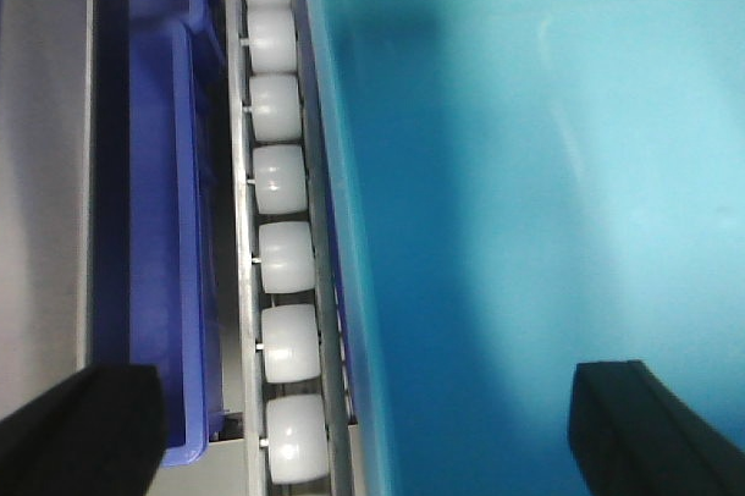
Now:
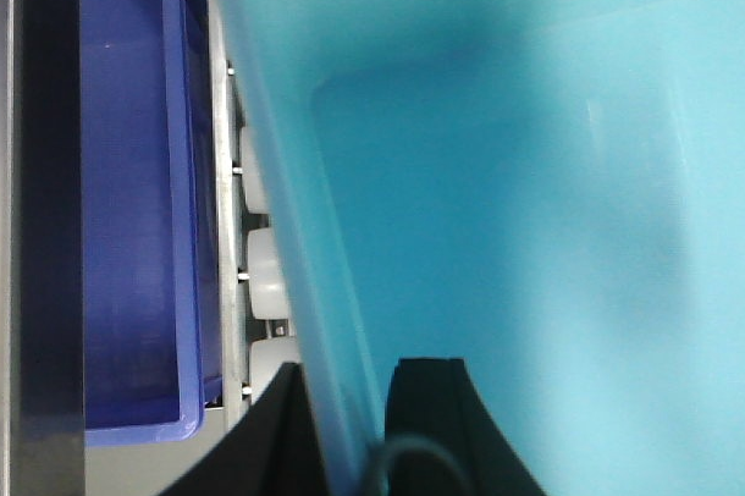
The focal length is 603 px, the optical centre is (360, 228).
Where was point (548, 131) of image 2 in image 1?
[503, 141]
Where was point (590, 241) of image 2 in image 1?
[536, 221]
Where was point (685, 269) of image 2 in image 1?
[607, 241]
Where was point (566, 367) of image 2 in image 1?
[519, 313]
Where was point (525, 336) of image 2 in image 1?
[488, 290]
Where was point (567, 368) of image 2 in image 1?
[520, 314]
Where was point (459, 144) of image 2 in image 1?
[437, 150]
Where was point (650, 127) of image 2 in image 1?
[577, 138]
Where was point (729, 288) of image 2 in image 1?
[640, 255]
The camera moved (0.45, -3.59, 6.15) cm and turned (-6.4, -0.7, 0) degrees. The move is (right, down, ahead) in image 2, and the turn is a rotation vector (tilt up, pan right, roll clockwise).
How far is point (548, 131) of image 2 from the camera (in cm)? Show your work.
Match in image 1: (503, 141)
Lens distortion: small
Corrected for the turn = (503, 141) rotated by (6.4, 0.7, 0) degrees = (514, 70)
Disparity in y = 70 - 131 = -61 px
Pixels from centre = 70 - 228 = -158 px
Depth = (focal length * move down - pixels from centre * move ahead) / disparity = (603 * (-3.59) - (-158) * 6.15) / (-61) = (-2164.77 - (-971.7)) / (-61) = -1193.07 / (-61) = 19.6 cm
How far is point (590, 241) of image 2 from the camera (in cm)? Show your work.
Match in image 1: (536, 221)
Lens distortion: small
Corrected for the turn = (536, 221) rotated by (6.4, 0.7, 0) degrees = (545, 153)
Disparity in y = 153 - 241 = -88 px
Pixels from centre = 153 - 228 = -75 px
Depth = (focal length * move down - pixels from centre * move ahead) / disparity = (603 * (-3.59) - (-75) * 6.15) / (-88) = (-2164.77 - (-461.25)) / (-88) = -1703.52 / (-88) = 19.4 cm
